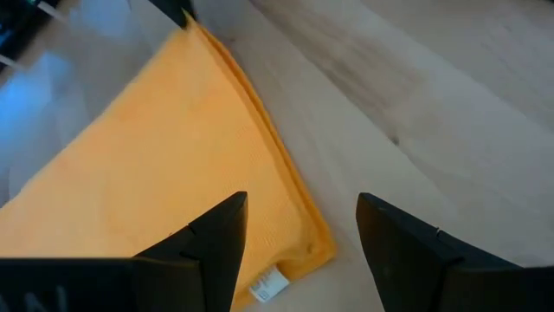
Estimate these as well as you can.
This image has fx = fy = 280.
How far in front of the end effector tip, along its axis, is the orange towel at (182,146)?
[A] 10.1 centimetres
[B] 4.7 centimetres
A
What's the horizontal offset of the orange towel at (182,146) from the tool tip in this view?
[A] right by 8.3 centimetres
[B] left by 8.3 centimetres
B
